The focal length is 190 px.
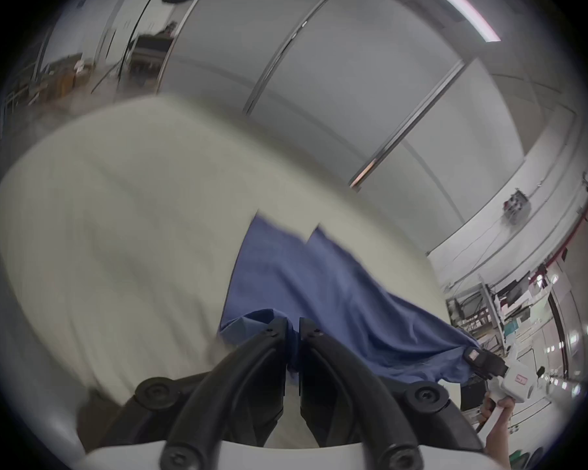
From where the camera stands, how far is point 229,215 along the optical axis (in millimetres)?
401

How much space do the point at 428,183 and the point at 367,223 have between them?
37.42 inches

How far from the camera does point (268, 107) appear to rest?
1.133 metres

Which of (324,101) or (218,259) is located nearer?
(218,259)

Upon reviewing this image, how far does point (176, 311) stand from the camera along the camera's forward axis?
23.4cm

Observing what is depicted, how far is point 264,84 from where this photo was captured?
1.015 metres

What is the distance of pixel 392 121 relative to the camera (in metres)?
1.028

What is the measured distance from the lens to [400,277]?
68.9 centimetres

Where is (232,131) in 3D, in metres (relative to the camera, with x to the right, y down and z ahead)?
(-0.253, -0.430, 0.661)

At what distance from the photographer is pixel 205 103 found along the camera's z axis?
2.423 ft

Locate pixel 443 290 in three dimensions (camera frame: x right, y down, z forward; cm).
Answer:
(191.0, 68.8, 179.6)

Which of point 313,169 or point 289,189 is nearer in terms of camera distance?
point 289,189

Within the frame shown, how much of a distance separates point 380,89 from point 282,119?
0.732 meters

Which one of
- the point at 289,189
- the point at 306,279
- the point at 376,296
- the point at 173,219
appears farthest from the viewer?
the point at 289,189

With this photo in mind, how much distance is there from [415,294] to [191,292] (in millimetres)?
844

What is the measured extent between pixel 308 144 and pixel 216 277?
49.07 inches

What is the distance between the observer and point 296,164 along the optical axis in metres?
0.780

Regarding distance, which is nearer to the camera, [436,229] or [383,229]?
[383,229]

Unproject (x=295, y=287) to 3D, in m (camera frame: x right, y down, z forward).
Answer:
(0.002, 0.104, 0.354)

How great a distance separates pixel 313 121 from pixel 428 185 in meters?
1.056

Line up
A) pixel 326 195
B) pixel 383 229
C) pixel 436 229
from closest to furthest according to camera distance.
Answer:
pixel 326 195
pixel 383 229
pixel 436 229

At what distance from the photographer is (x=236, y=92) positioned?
106.3 cm

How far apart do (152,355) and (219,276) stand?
7.08 inches
